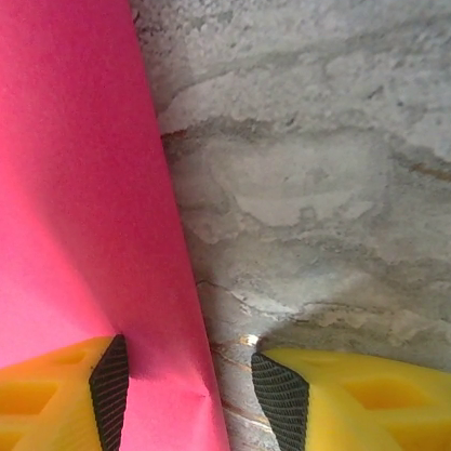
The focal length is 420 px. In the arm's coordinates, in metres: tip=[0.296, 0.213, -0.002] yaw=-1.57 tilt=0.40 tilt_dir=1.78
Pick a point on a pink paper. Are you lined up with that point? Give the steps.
Pink paper: pixel (3, 110)
Going straight down, the gripper lands at: (203, 351)
Gap right in the image ≈ -0.039 m
Gap up in the image ≈ 0.052 m
Image right, in the arm's axes = (cos(yaw), sin(yaw)) = (cos(-1.57), sin(-1.57)) = (0.001, -1.000)
Image up, in the arm's axes = (-sin(yaw), cos(yaw)) = (1.000, 0.001)
Move = gap right * image right + gap up * image up = -0.039 * (0.001, -1.000) + 0.052 * (1.000, 0.001) = (0.052, 0.039) m
Target = tip + move = (0.296, 0.213) + (0.052, 0.039) = (0.348, 0.252) m
Distance to move = sqrt(0.052^2 + 0.039^2) = 0.065 m
Lined up (within 0.02 m)? 0.065 >= 0.02, so no
